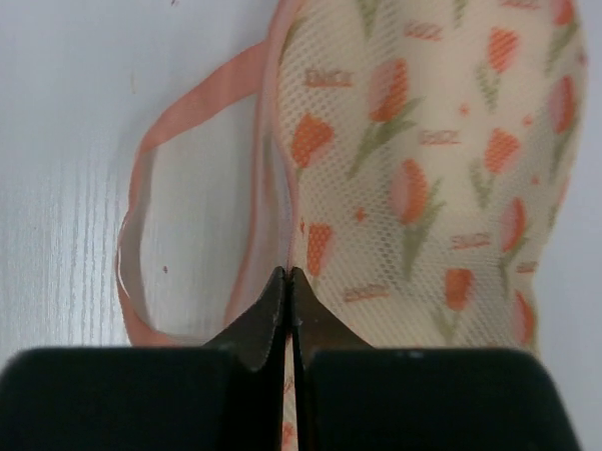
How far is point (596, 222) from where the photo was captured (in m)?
0.267

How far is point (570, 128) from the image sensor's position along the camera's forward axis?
23.7 cm

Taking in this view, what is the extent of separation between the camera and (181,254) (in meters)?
0.209

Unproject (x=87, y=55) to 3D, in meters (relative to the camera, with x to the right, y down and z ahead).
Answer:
(-0.108, -0.086, 0.193)

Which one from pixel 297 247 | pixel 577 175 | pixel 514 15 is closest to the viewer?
pixel 297 247

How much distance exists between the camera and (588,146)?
0.262 meters

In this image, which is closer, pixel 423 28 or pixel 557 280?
pixel 423 28

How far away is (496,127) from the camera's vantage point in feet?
0.721

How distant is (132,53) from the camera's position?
0.198m

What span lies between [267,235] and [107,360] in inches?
6.69

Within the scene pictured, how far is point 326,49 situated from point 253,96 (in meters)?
0.046

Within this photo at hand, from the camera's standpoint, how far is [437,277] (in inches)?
8.41

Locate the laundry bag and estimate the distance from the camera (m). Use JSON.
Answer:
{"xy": [425, 162], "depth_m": 0.208}

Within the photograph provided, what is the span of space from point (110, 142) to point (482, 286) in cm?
21.8

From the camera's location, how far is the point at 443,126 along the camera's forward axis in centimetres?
21.0

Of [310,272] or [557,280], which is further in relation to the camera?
[557,280]

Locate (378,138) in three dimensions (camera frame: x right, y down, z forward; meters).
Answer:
(0.039, -0.044, 0.200)

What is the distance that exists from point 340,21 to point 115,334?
196mm
